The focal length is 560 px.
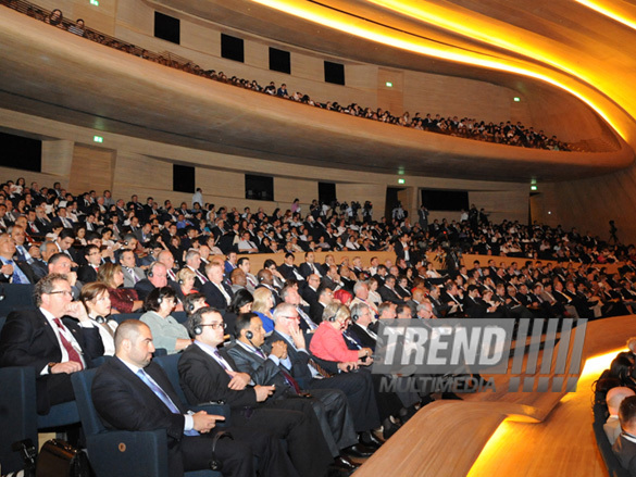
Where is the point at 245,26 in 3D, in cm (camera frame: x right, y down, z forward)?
(-162, -472, 1254)

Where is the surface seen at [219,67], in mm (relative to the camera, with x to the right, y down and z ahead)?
(-2208, -3816, 12594)

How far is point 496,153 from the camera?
14.0 meters

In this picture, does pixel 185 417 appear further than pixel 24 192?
No

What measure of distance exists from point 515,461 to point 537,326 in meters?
4.11

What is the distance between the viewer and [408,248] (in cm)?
1065

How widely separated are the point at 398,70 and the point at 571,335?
11.0 m

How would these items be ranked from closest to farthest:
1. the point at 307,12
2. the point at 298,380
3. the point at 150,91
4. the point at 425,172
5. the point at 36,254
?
the point at 298,380, the point at 36,254, the point at 150,91, the point at 307,12, the point at 425,172

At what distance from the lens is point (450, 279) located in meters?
8.65

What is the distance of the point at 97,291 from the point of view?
2.85m

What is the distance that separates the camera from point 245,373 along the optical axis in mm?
2735

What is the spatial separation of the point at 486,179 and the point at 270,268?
11.7 metres

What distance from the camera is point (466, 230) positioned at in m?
13.8

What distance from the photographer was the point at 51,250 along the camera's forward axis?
15.8 ft

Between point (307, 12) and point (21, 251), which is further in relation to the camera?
point (307, 12)

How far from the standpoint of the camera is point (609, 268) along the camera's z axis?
13.1 meters

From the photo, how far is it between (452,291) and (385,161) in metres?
6.54

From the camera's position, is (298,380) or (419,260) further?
(419,260)

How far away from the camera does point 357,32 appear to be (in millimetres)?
12996

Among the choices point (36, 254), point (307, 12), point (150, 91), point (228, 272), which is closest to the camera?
point (36, 254)

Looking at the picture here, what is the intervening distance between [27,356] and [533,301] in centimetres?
786

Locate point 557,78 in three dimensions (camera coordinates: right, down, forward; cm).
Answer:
(640, -428, 1484)

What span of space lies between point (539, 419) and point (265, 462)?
7.42 ft
